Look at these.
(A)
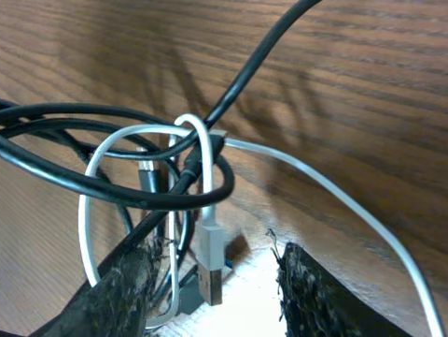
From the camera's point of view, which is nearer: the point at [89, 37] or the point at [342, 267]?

the point at [342, 267]

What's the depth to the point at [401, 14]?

12.4 cm

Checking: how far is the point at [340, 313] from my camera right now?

6.3 cm

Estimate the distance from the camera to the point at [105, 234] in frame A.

18.5 cm

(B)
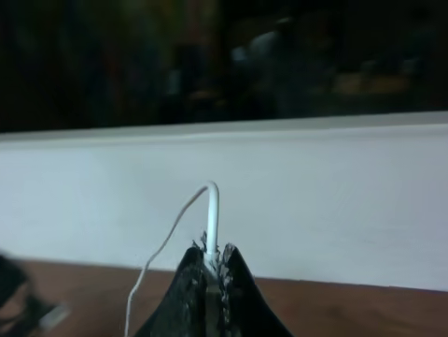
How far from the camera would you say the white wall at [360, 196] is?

61.6 cm

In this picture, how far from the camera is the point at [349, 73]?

75.7 cm

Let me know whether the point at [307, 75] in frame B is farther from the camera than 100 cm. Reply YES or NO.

NO

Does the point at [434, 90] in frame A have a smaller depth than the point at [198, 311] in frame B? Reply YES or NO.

NO

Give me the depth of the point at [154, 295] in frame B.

71.6 cm

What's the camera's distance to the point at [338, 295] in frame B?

67.2 cm

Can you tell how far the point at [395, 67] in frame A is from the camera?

12.3 cm

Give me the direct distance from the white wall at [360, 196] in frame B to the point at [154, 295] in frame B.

51.3 cm

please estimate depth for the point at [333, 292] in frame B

68.1 cm

